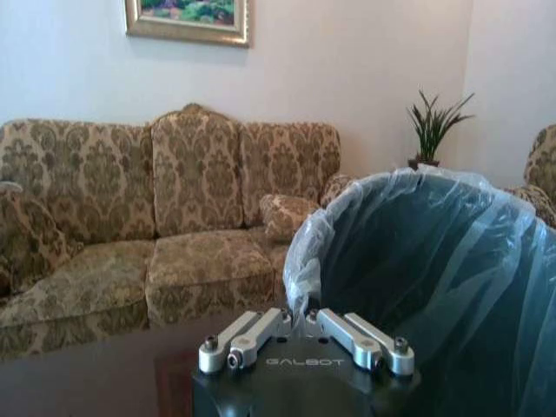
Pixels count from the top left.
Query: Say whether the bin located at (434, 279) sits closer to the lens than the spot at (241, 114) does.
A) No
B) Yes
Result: B
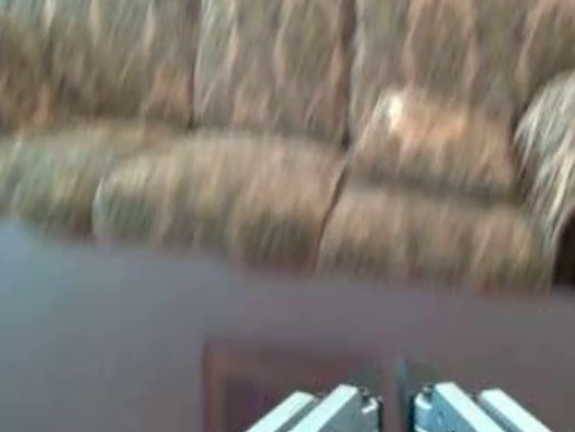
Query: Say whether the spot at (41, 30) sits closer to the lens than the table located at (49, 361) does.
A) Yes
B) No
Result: B
